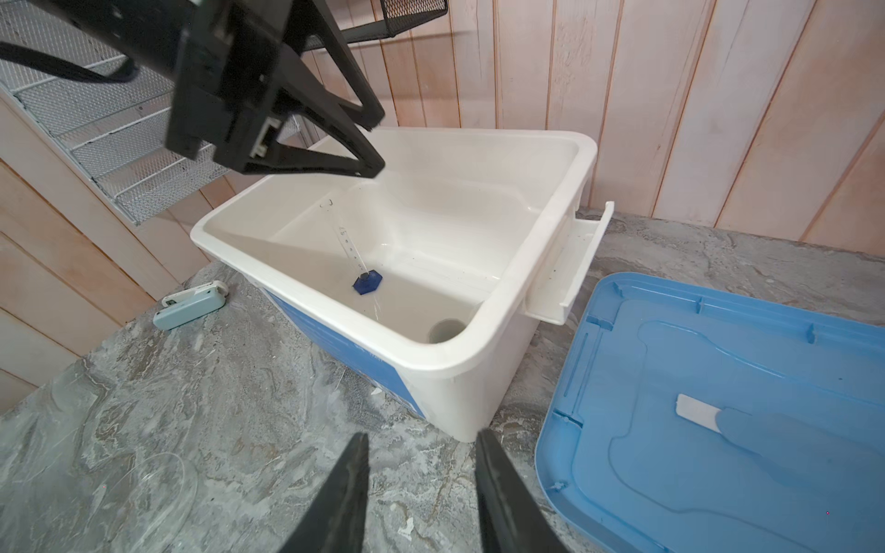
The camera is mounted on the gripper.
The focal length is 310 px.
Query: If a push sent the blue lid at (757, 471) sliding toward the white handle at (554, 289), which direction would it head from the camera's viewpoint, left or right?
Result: Left
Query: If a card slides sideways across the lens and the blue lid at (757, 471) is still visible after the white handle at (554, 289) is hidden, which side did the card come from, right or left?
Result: Left
